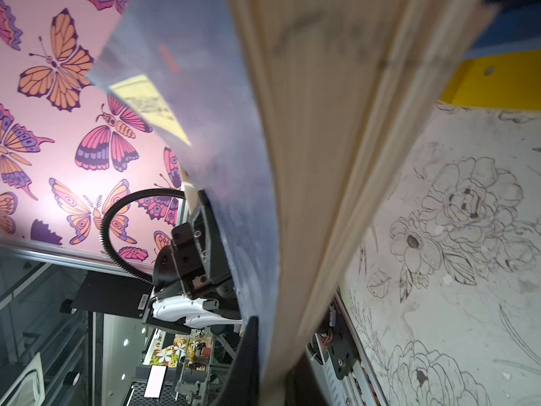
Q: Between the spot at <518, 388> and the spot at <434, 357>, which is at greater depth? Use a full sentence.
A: As for the spot at <518, 388> and the spot at <434, 357>, the farther away is the spot at <434, 357>.
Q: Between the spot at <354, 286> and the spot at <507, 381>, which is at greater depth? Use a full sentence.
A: As for the spot at <354, 286> and the spot at <507, 381>, the farther away is the spot at <354, 286>.
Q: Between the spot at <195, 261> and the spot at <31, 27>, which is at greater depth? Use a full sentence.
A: As for the spot at <195, 261> and the spot at <31, 27>, the farther away is the spot at <31, 27>.
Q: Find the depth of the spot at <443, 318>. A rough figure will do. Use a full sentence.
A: From the viewpoint of this photo, the spot at <443, 318> is 11 in away.
